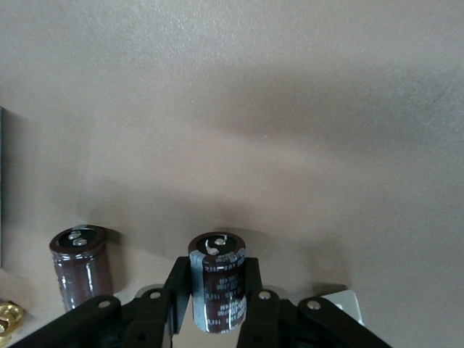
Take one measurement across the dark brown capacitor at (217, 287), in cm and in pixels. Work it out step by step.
True span: about 5.2 cm
Edge pixels: (216, 232), (218, 333)
Span in the image = sqrt((218 - 216)^2 + (333 - 232)^2) = 101 px
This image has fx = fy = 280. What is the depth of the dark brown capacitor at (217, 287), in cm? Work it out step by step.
Depth = focal length * true span / span in the image = 280 * 5.2 / 101 = 14.4 cm
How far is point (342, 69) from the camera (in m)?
0.129
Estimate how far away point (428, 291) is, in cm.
16.7
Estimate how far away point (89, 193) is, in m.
0.174
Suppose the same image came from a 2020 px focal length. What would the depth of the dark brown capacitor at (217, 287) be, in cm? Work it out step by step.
Depth = focal length * true span / span in the image = 2020 * 5.2 / 101 = 104.0 cm
